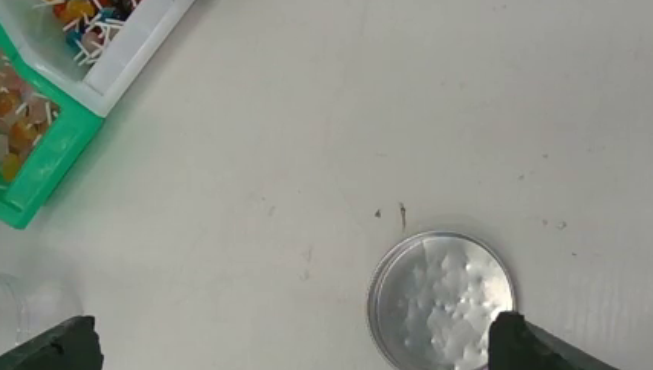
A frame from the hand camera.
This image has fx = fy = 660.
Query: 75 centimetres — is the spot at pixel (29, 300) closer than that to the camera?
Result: yes
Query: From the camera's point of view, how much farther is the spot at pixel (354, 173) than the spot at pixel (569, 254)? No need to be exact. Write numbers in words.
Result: seven centimetres
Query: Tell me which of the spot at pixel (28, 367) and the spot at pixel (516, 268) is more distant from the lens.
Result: the spot at pixel (516, 268)
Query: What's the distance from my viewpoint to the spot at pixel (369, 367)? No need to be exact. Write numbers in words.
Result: thirty-eight centimetres
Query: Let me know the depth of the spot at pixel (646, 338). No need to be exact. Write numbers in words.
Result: thirty-two centimetres
